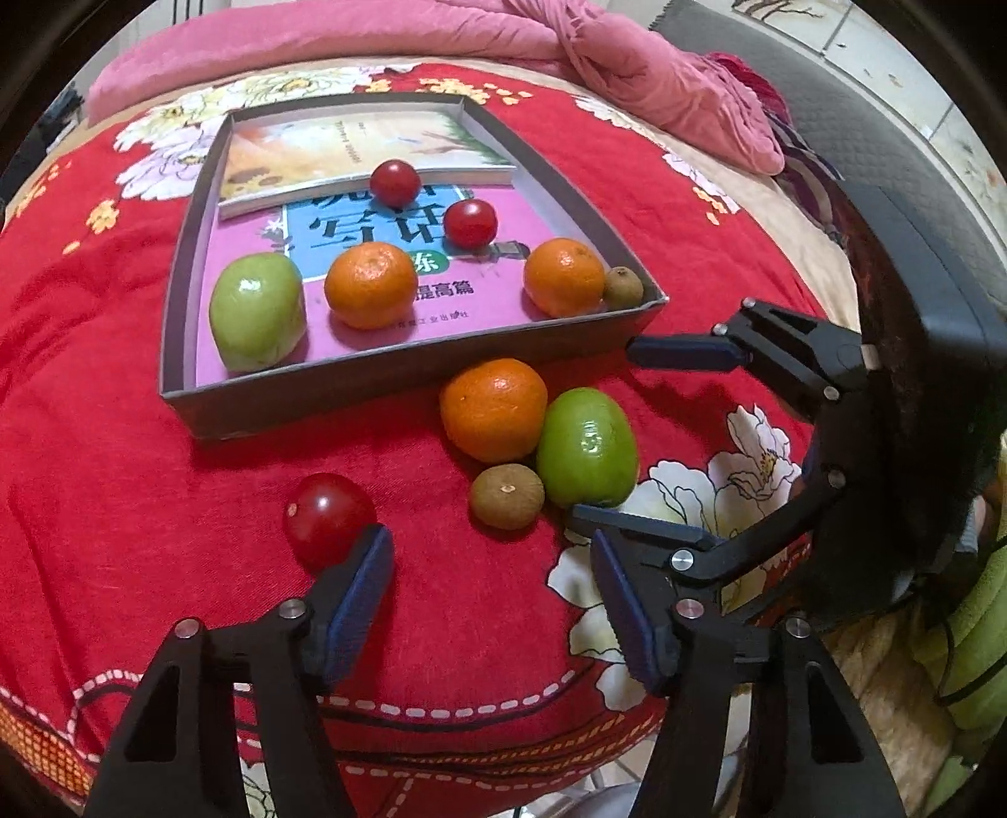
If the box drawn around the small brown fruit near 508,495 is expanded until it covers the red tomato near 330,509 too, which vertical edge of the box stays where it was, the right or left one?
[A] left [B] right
[B] right
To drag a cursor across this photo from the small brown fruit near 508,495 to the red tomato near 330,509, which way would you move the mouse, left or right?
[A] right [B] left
[B] left
